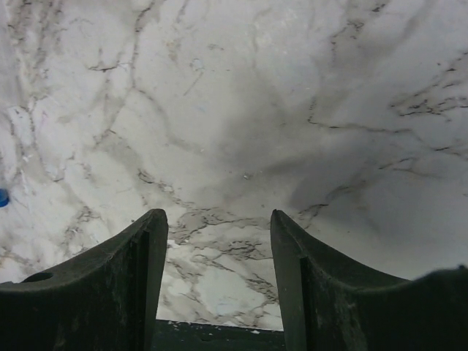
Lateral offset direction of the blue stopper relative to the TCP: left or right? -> left
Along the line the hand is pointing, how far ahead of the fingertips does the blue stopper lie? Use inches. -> 4.7
